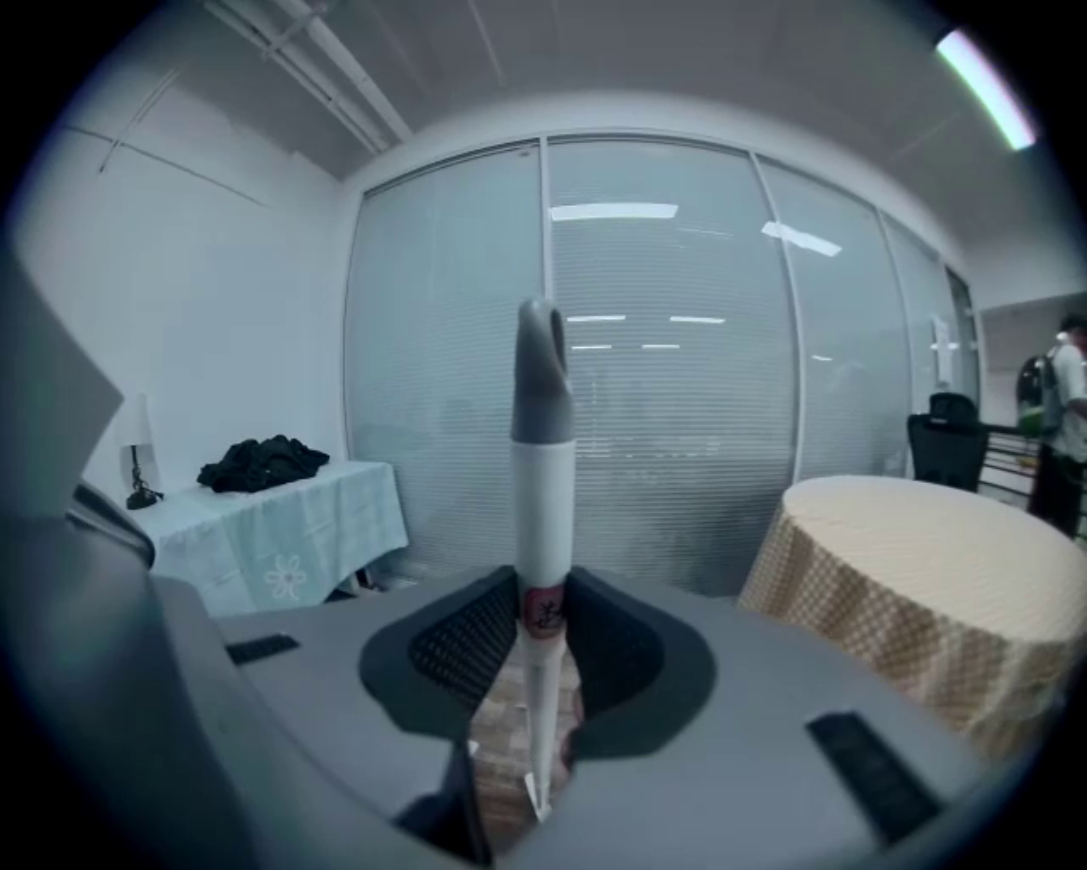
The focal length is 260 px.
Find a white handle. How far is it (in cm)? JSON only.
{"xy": [540, 493], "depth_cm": 8.6}
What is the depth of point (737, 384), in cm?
87.4
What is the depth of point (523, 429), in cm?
8.2
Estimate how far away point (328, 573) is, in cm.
70.6
